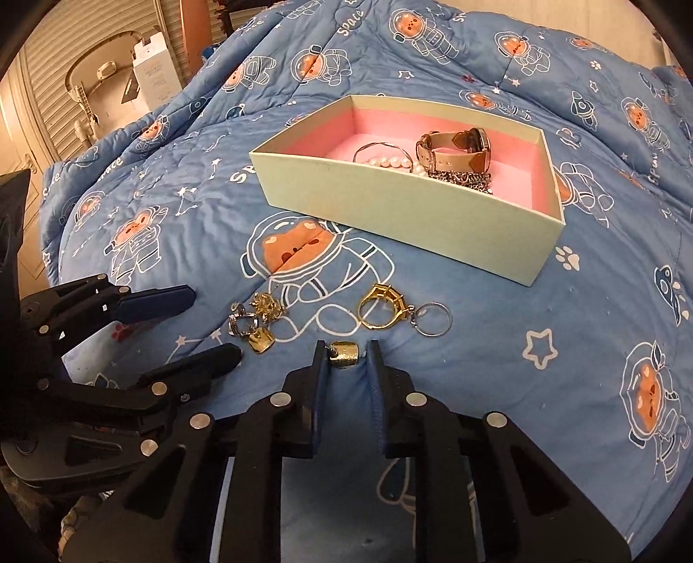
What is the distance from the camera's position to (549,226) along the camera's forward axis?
0.10 m

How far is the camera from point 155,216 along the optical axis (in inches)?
8.69

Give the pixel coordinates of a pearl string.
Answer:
[391, 161]

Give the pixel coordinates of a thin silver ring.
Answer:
(432,321)

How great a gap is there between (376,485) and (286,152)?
8.87 inches

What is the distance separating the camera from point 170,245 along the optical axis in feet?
0.60

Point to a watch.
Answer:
(458, 149)

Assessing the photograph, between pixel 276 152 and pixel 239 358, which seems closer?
pixel 239 358

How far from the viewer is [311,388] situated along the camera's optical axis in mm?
87

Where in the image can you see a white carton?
(154, 69)

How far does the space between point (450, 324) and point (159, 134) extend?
572 millimetres

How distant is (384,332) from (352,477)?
0.07m

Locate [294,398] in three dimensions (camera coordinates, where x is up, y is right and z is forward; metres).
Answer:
(-0.040, -0.017, 0.082)

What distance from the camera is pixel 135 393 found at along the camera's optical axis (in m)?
0.07

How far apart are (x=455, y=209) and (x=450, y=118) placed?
151mm

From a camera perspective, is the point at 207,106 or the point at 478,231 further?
the point at 207,106

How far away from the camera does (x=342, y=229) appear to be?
17.6cm

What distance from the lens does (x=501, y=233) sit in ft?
0.38

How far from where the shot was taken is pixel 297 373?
0.10 metres

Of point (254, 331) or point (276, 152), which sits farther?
point (276, 152)

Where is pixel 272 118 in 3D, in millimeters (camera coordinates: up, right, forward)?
(246, -112, 342)

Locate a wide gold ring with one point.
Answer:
(344, 354)
